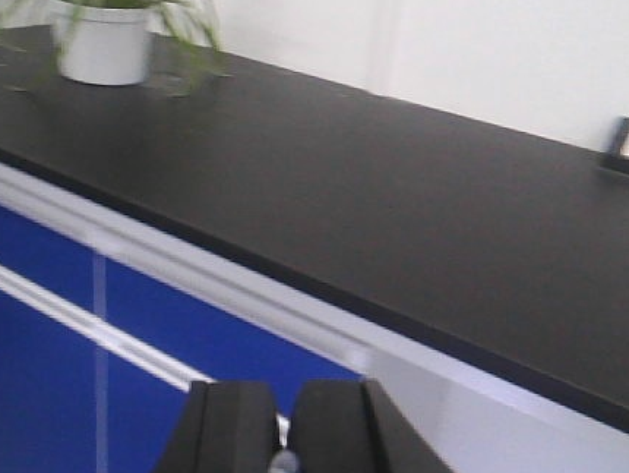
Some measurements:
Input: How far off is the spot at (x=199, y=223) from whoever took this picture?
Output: About 78.2 centimeters.
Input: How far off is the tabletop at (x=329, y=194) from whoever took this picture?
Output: About 89.9 centimeters.
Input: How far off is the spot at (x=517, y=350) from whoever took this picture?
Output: About 63.1 centimeters.
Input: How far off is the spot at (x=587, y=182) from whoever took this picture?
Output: About 106.5 centimeters.
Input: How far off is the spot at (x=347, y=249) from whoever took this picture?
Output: About 76.7 centimeters.
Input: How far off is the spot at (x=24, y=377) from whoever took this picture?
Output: About 109.1 centimeters.
